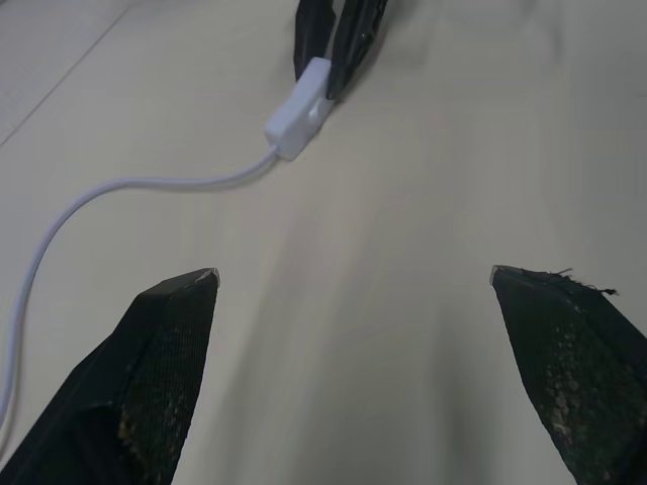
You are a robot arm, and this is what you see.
Q1. Say the depth of the point at <211, 191>. Report lengths in inches.
A1. 9 inches

Q2. What's the depth of the point at <371, 34> in this frame, in inches?
A2. 9 inches

Q3. Please give distance of the point at <1, 370> from the point at <308, 430>. Report lengths in inches.
A3. 6 inches

Q4. Is the separation between the point at <32, 380> and the camera under 4 inches? (yes/no)
A4. No

Q5. At what distance from the camera does the point at <384, 380> appear, in inches?
A5. 6 inches

Q6. Who's closer to the camera, the point at <308, 430> or the point at <602, 368>?
A6. The point at <602, 368>

Q7. What's the depth of the point at <1, 370> in this frame, in inches?
A7. 8 inches

Q8. Estimate how far the point at <211, 191> lies from the point at <384, 380> in the physical scene. Report lengths in inches.
A8. 5 inches

